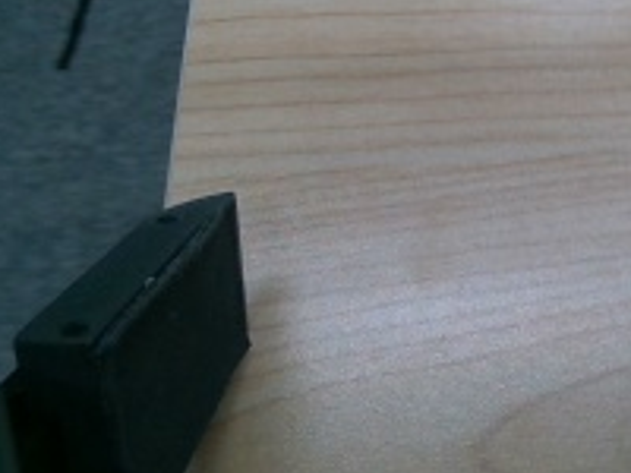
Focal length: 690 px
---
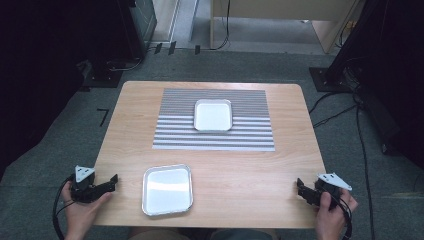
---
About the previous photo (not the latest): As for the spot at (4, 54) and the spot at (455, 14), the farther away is the spot at (4, 54).
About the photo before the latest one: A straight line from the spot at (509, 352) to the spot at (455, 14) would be 6.7 centimeters long.
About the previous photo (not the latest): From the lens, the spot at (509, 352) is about 9.8 centimeters away.
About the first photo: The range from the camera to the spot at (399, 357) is 10.1 centimeters.
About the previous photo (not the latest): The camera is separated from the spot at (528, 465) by 9.1 centimeters.
